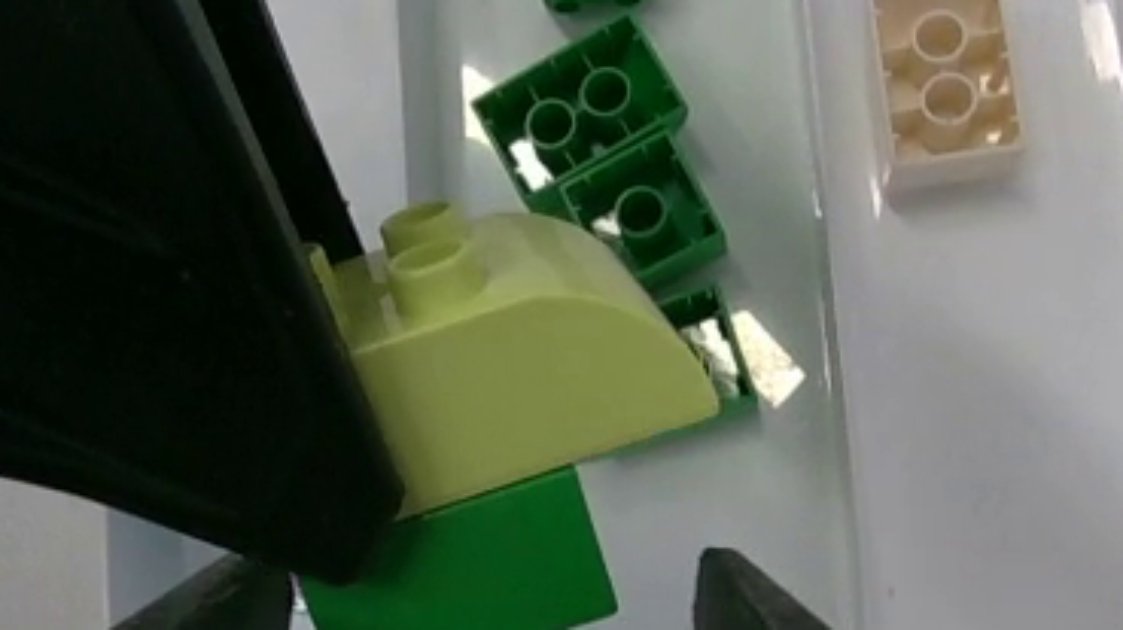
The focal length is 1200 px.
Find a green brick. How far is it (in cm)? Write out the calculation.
Position in the image: (476, 579)
Endpoints: (317, 629), (595, 539)
Size in pixels = √((595 - 317)² + (629 - 539)²) = 292 px
Actual size ≈ 3.1 cm
Distance from the camera = focal length × actual size / size in pixels = 1200 × 3.1 / 292 = 12.7 cm
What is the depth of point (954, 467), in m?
0.298
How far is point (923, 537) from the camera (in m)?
0.298
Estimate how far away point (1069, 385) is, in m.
0.295
